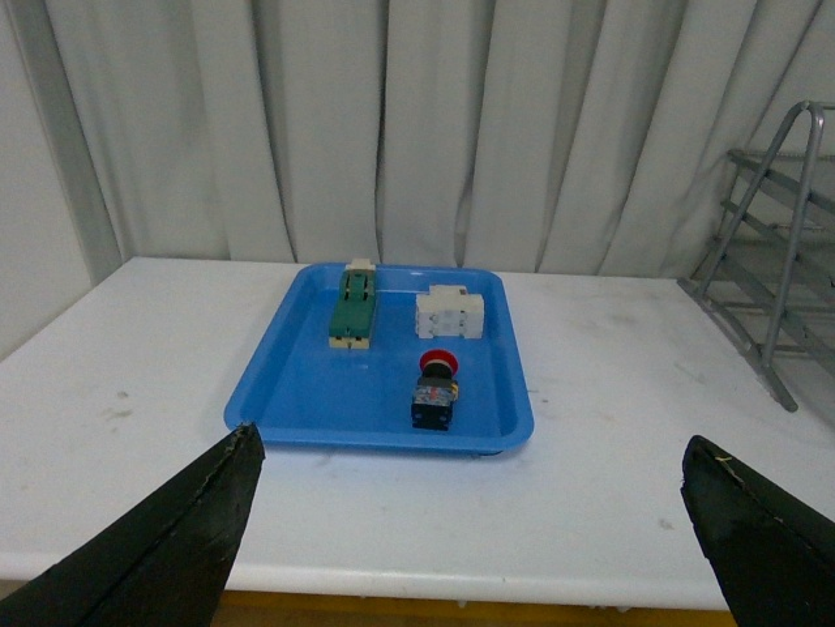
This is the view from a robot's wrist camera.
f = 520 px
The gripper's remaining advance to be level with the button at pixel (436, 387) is 30.2 cm.
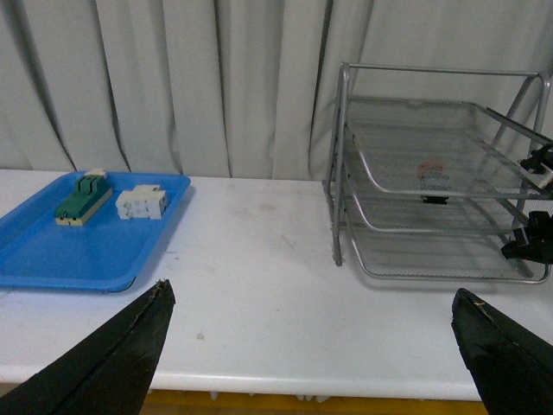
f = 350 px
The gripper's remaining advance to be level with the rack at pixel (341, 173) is 40.6 cm.
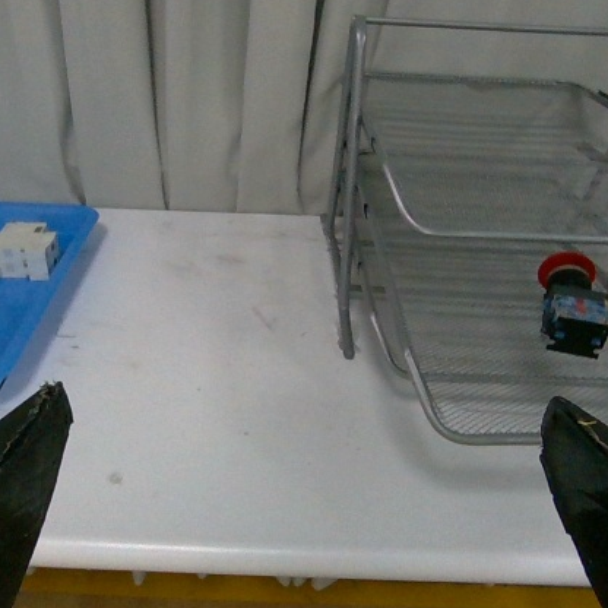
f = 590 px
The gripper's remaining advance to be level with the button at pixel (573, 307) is 23.5 cm.
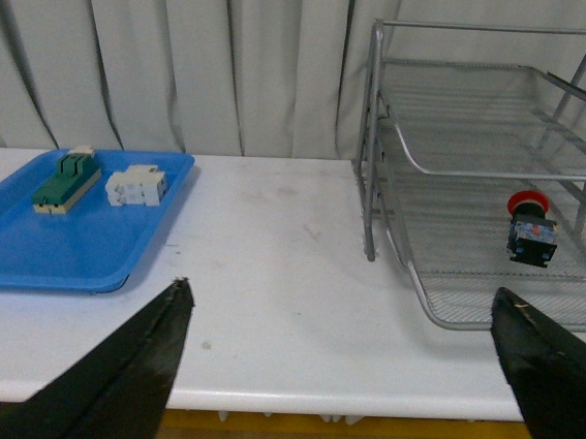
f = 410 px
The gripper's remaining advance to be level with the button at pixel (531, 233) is 23.1 cm.
